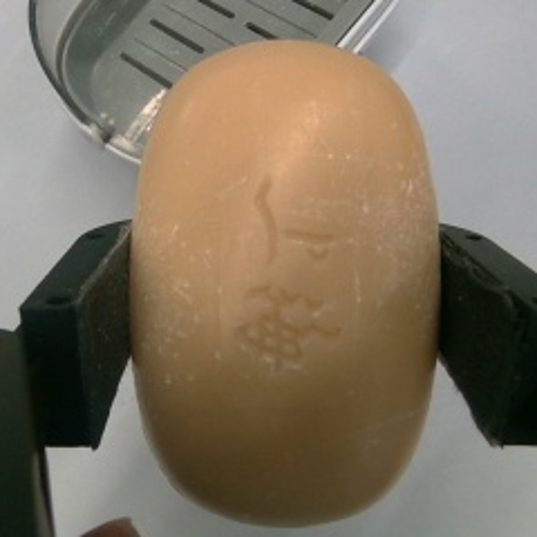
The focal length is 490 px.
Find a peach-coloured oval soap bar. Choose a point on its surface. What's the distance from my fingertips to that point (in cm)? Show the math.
Where the fingertips would meet: at (270, 247), depth ≈ 10.8 cm
Peach-coloured oval soap bar: at (285, 247), depth ≈ 7.3 cm
Ahead = object depth - fingertip depth = 7.3 - 10.8 = -3.5 cm
Right of the fingertips ≈ 0.1 cm
Down from the fingertips ≈ 0.1 cm
Total distance = sqrt(ahead^2 + right^2 + down^2) = sqrt((-3.5)^2 + 0.1^2 + 0.1^2) = 3.5 cm
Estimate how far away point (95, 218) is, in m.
0.192
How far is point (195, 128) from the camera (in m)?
0.080
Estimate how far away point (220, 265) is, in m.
0.075
